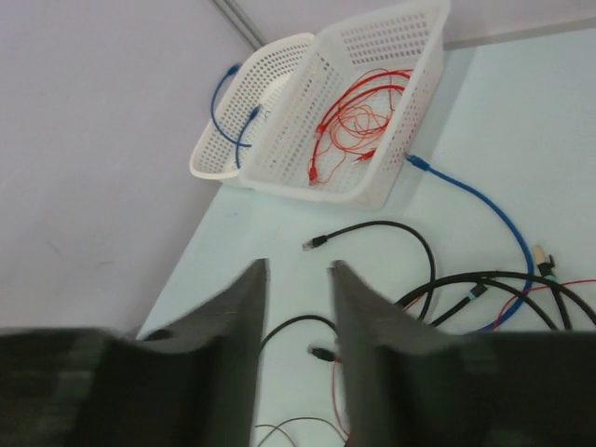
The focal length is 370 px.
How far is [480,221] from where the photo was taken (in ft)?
1.433

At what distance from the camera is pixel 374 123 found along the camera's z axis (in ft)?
2.007

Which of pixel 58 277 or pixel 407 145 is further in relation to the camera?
pixel 58 277

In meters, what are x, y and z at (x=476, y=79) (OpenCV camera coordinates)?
(0.260, -0.218, 0.538)

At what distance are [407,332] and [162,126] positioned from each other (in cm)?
79.1

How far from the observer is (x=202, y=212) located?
0.864 meters

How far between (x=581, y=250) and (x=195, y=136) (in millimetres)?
727

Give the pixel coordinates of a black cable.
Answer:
(388, 223)

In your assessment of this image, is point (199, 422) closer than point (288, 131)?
Yes

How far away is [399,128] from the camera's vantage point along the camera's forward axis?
0.483m

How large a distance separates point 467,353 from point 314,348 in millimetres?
473

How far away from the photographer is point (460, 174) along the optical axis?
48.2 cm

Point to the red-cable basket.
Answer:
(372, 191)

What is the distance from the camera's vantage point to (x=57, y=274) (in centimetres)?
67.9

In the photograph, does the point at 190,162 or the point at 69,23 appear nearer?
the point at 69,23

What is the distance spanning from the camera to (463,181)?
0.475 meters

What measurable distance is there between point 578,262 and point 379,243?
225 mm

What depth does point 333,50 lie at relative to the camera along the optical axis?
67.5 cm

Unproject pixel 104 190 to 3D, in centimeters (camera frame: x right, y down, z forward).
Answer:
(-38.6, -6.9, 70.8)
